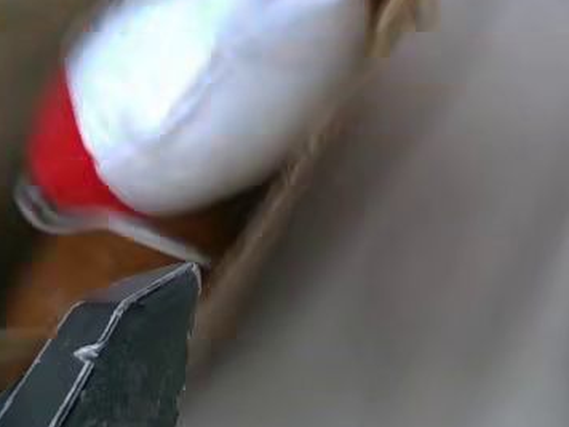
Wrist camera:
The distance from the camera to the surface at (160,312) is 9 cm.
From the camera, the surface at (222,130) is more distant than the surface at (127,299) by 6 cm.
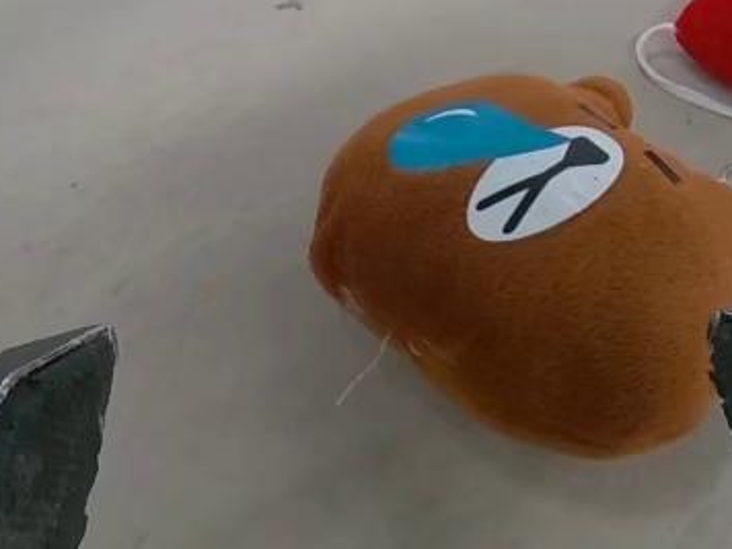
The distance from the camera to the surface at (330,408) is 18 cm.
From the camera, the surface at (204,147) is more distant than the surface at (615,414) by 8 cm.
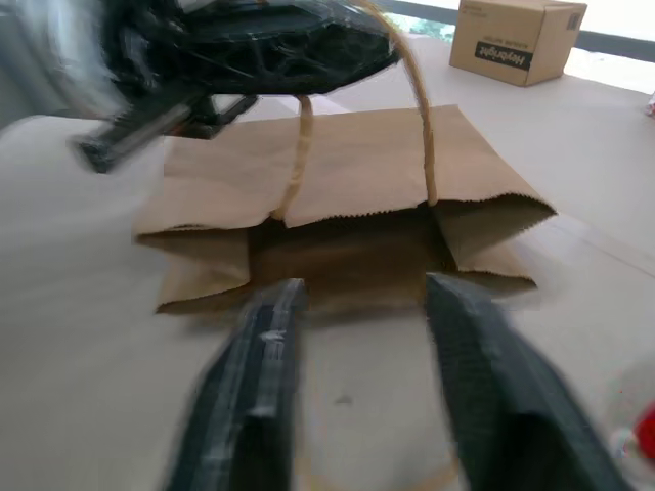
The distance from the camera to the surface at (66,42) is 13 cm.
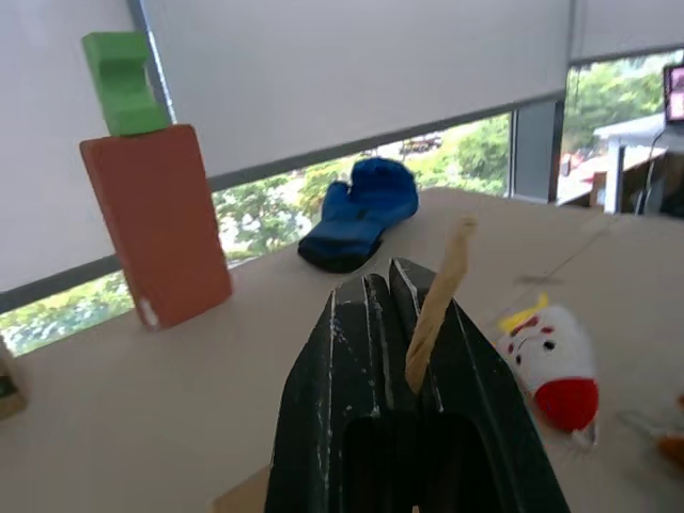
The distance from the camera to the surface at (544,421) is 32 cm.
